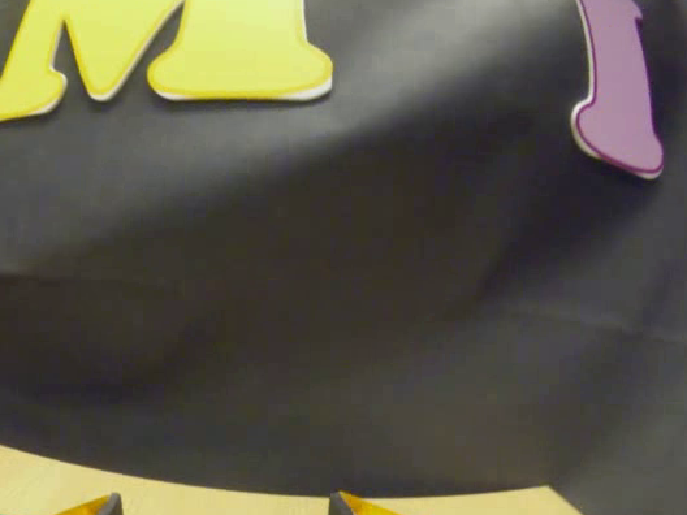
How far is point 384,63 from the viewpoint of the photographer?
295 mm

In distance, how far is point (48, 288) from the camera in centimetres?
28.6

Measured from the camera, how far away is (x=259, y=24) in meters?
0.290

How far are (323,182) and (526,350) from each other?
23.9cm

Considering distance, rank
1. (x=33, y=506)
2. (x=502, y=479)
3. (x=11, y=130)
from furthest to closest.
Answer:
(x=502, y=479)
(x=11, y=130)
(x=33, y=506)

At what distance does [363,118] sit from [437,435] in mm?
308

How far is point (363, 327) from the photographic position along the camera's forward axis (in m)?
0.325

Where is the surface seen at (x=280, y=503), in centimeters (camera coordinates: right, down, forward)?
(-4.2, 23.8, 29.4)

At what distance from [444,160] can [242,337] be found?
0.739 ft

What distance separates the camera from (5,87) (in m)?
0.275

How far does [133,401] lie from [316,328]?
18.0 centimetres

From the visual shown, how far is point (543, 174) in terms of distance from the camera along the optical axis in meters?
0.318

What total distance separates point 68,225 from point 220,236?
13.1cm

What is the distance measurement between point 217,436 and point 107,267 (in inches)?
7.68

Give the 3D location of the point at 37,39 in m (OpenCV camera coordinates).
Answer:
(-0.275, -0.276, 0.279)

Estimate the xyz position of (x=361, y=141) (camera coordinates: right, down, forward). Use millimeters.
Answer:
(17, -98, 300)

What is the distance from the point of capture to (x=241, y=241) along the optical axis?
0.304 metres

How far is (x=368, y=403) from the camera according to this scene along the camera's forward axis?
33.3 centimetres

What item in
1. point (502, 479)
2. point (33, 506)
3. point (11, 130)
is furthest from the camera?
point (502, 479)

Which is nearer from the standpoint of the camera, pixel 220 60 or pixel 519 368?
pixel 220 60

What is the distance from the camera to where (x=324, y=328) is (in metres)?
0.322

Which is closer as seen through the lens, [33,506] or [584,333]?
[33,506]
